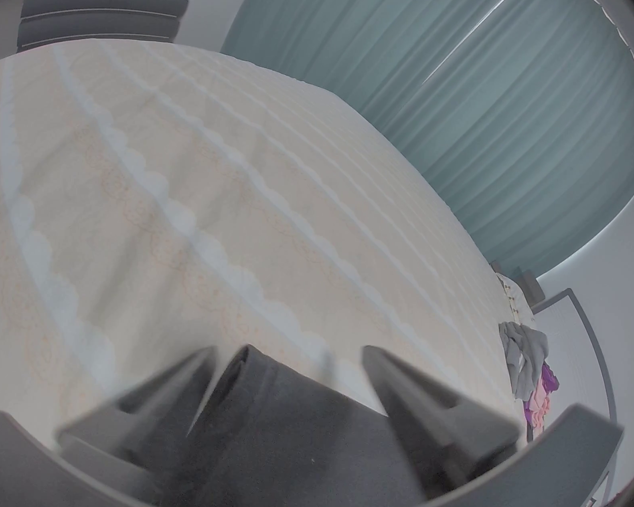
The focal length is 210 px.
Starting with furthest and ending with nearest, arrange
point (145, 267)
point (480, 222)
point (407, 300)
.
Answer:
1. point (480, 222)
2. point (407, 300)
3. point (145, 267)

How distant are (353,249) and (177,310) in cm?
15.2

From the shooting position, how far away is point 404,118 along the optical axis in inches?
46.13

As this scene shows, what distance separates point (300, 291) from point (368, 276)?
3.10 inches

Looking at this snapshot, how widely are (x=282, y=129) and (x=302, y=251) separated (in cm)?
19.5

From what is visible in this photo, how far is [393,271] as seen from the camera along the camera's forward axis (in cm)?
22.3

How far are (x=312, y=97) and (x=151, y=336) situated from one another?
2.333 feet

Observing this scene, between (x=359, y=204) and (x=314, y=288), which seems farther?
(x=359, y=204)

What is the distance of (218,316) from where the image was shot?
9.4cm

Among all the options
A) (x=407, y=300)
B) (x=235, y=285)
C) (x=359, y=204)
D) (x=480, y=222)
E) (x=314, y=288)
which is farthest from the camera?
(x=480, y=222)

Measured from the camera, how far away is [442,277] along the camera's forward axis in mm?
323

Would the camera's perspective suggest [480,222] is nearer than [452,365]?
No

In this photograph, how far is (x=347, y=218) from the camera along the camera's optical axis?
0.220 metres

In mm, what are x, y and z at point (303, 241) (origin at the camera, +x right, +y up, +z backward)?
(-10, 9, -158)

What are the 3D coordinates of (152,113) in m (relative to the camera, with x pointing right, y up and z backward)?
(-0.142, 0.126, -0.126)

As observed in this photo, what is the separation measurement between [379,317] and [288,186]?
139 millimetres

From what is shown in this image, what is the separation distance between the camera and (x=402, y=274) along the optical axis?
9.20 inches

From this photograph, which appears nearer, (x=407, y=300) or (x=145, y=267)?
(x=145, y=267)

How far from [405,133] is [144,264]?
154.6 cm

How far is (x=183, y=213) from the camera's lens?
0.106m

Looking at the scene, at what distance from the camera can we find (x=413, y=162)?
129.1 cm

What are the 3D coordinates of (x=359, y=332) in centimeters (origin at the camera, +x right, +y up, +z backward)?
(3.1, -5.7, -14.6)

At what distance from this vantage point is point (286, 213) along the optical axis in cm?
16.3
